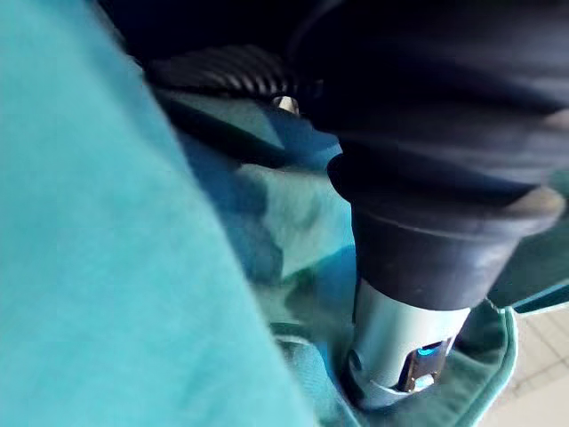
the surface at [156, 81] z-depth (inches): 3.1
estimated 3D distance, the surface at [468, 278] to the surface at [302, 34] (inches): 3.1
viewer distance to the surface at [302, 34] (inches): 2.5
camera depth of the surface at [231, 81] (inches): 3.2
nearest to cam (the surface at [531, 190]|the surface at [52, 113]): surface at [52, 113]
range to the surface at [289, 71] (inches): 3.1
